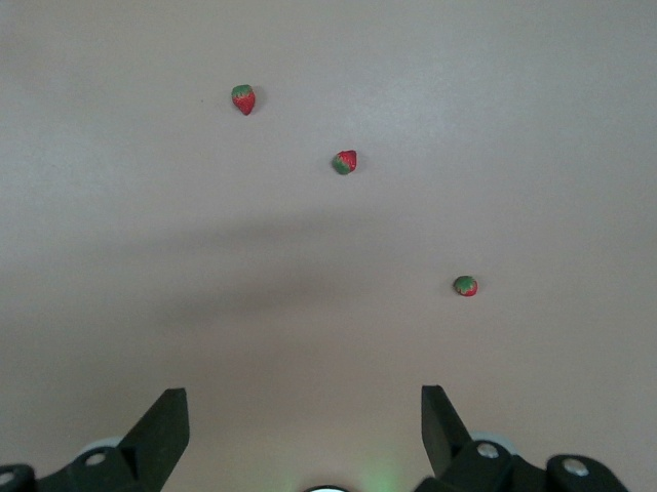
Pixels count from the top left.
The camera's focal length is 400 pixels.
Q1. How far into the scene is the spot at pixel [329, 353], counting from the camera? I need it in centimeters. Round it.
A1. 65 cm.

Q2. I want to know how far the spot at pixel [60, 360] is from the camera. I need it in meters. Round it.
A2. 0.66 m.

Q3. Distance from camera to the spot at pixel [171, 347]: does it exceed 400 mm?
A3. Yes.

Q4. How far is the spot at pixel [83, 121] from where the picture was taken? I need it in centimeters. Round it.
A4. 58 cm.

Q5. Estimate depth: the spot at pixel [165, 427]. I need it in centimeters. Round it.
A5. 13 cm.

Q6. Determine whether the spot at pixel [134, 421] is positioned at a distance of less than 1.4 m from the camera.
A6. Yes.

